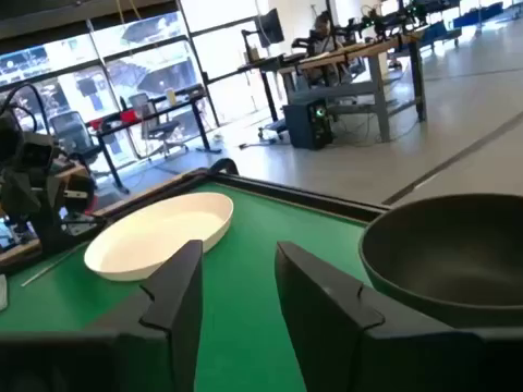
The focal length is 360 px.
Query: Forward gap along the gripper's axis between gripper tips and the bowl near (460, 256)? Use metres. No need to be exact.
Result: 0.17 metres
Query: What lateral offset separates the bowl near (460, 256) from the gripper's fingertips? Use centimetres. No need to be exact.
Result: right 20 centimetres
